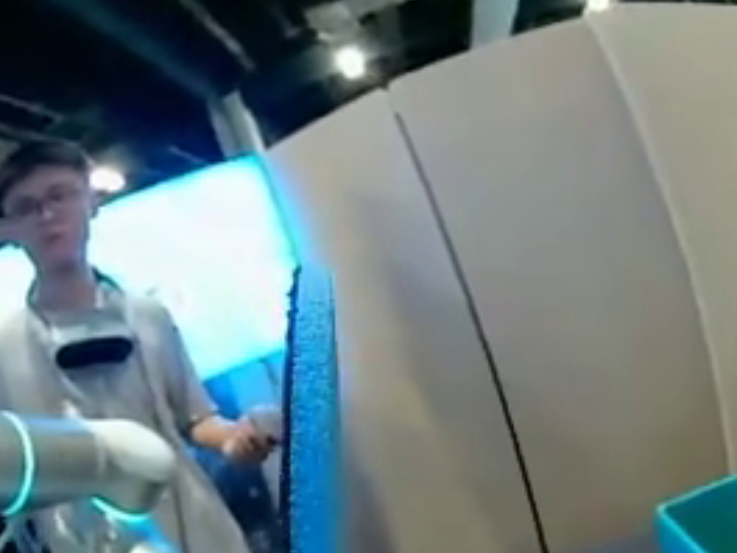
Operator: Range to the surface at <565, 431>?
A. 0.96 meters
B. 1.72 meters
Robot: B.
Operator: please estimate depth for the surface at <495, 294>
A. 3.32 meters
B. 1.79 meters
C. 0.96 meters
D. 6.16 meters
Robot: B.
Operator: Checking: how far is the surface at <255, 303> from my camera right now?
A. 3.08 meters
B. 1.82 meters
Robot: B.
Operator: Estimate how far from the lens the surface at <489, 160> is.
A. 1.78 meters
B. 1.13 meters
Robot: A.
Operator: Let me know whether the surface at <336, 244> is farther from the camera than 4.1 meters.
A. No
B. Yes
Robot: A.
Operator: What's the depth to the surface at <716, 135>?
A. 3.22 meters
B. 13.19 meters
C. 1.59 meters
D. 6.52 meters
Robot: C.
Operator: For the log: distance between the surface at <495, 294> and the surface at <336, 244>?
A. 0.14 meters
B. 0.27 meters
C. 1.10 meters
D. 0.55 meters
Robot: D.
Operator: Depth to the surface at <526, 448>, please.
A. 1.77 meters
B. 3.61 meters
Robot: A.
